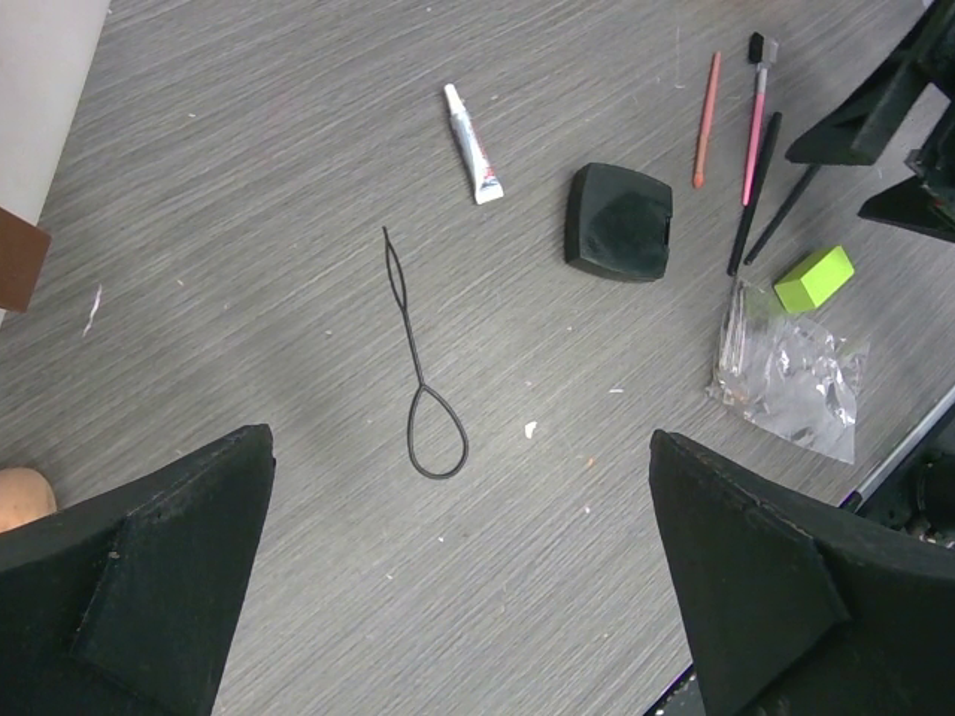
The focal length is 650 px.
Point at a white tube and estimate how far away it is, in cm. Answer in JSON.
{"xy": [485, 182], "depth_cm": 38.4}
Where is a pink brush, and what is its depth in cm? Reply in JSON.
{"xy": [761, 52], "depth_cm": 46.9}
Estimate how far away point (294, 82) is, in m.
0.354
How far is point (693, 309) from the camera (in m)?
0.437
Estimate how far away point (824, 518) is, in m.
0.090
